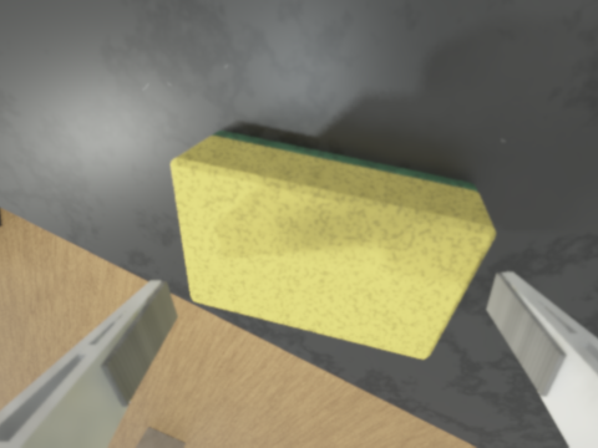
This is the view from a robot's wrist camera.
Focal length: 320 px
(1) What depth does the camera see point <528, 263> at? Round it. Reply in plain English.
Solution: Its depth is about 0.13 m.
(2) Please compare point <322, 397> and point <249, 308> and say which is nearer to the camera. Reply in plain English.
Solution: Point <249, 308> is the nearer one.
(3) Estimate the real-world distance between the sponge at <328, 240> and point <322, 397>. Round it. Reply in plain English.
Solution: Roughly 1.74 m.
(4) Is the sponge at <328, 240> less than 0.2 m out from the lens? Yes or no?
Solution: yes
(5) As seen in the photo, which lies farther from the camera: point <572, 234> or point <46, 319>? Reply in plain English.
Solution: Farther: point <46, 319>
